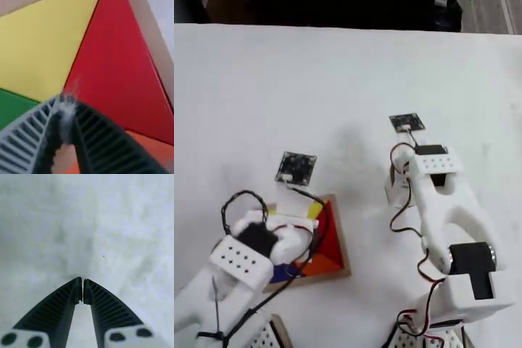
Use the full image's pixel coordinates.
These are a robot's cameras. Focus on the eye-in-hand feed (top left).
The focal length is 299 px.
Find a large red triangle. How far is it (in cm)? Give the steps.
Pixel: (118, 61)
Edges: (77, 90), (152, 59)
Apparent span = √((152 - 77)² + (90 - 59)²) = 81 px
True span ≈ 4.0 cm
Depth = focal length · true span / apparent span = 299 · 4.0 / 81 = 14.8 cm
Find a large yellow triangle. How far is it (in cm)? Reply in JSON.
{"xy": [22, 44], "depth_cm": 14.1}
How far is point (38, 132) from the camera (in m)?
0.107
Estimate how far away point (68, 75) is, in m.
0.144
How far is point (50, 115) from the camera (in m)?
0.112
